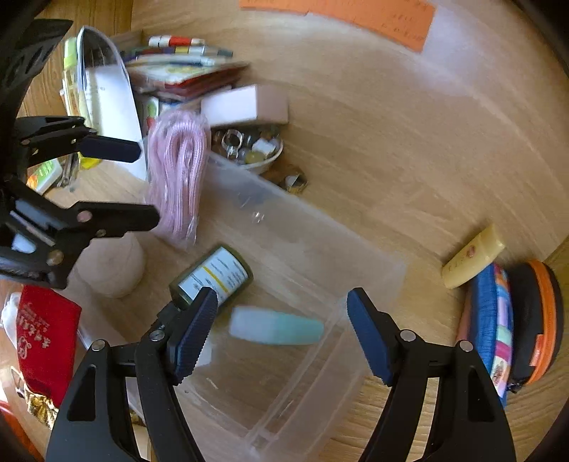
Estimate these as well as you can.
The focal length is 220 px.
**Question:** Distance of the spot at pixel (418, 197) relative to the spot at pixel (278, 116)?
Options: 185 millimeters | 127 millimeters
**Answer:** 185 millimeters

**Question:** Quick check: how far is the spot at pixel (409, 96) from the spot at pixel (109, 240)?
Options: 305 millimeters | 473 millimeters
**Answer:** 305 millimeters

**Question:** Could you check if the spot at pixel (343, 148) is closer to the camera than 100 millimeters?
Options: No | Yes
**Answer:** No

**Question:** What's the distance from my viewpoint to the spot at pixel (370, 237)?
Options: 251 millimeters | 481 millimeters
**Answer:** 251 millimeters

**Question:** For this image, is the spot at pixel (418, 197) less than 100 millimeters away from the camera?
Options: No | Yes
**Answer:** No

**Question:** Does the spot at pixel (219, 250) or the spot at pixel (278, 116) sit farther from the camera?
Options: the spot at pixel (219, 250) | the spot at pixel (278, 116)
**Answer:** the spot at pixel (278, 116)

